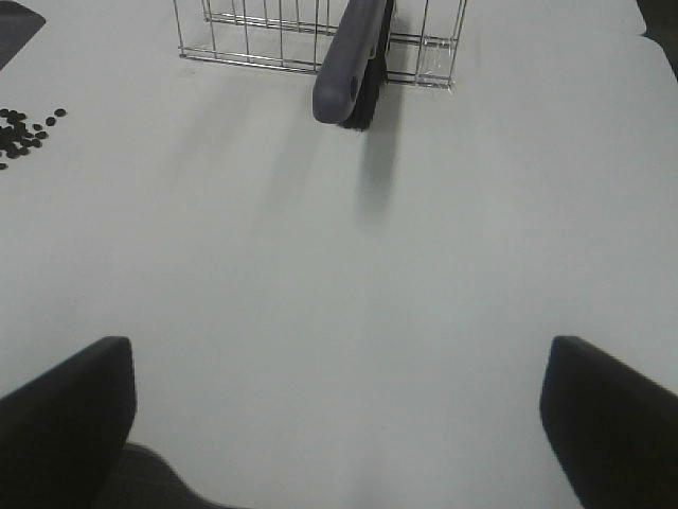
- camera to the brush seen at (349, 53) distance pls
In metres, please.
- around 0.365 m
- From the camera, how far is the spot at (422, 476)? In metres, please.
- around 0.318 m
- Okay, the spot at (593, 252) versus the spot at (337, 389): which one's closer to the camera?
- the spot at (337, 389)
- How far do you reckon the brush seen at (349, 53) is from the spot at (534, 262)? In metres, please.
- around 0.216 m
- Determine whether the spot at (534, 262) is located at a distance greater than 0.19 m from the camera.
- yes
